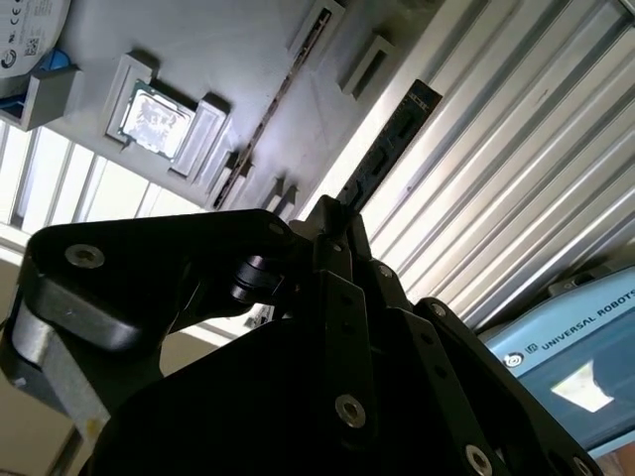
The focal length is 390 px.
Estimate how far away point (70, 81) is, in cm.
23.4
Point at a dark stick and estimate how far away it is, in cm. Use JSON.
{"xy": [392, 144], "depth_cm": 13.5}
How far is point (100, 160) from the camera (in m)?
0.267
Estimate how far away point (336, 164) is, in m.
0.271
